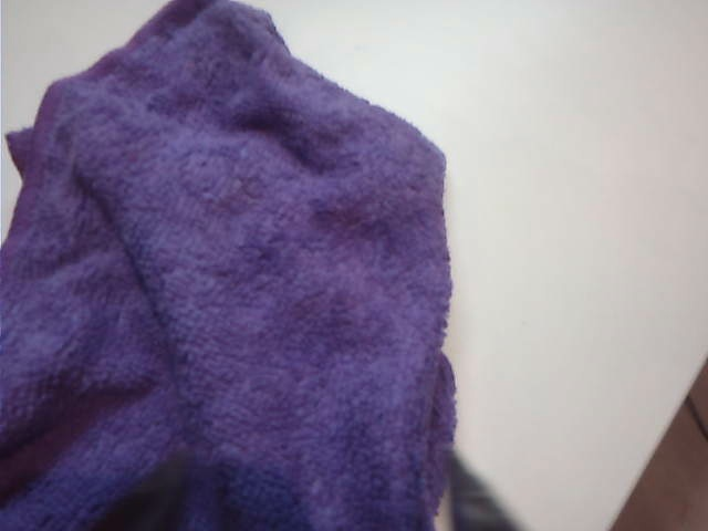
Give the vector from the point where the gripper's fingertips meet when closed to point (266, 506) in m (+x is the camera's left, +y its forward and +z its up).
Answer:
(0.012, 0.017, -0.015)

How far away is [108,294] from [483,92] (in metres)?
0.181

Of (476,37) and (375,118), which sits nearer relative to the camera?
(375,118)

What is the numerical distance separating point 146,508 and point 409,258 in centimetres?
9.9

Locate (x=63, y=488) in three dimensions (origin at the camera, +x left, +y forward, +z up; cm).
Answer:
(7.2, 12.1, -5.3)

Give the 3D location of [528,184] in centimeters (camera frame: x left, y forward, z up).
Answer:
(-6.9, 21.1, 3.5)

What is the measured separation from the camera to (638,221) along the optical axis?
21.0 cm

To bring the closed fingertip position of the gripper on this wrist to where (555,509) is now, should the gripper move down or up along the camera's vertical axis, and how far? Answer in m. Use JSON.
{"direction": "down", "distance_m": 0.036}

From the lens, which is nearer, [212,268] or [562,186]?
[212,268]

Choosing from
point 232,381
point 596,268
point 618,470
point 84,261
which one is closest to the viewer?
point 232,381

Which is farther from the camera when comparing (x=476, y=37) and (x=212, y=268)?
(x=476, y=37)

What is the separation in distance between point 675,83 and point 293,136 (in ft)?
0.672

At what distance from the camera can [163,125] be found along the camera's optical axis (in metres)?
0.167

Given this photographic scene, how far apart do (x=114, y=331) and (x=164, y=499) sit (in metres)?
0.064

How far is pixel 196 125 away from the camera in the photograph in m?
0.173

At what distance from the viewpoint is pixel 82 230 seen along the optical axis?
144mm

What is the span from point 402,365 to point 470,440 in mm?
49

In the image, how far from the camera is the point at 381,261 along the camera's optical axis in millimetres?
155

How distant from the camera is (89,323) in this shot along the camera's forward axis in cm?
13.2

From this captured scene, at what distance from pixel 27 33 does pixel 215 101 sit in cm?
10.5

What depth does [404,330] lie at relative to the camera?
13.7 cm

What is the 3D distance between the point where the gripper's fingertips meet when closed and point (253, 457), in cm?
2.5

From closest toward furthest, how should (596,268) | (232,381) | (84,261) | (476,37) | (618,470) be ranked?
(232,381), (84,261), (618,470), (596,268), (476,37)

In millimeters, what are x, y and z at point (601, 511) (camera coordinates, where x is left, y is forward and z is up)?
(-73, 155, -75)

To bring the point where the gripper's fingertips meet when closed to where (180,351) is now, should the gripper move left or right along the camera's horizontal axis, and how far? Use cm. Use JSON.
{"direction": "left", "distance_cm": 3.6}

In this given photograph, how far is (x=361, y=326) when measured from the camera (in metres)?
0.138

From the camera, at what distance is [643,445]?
0.166m
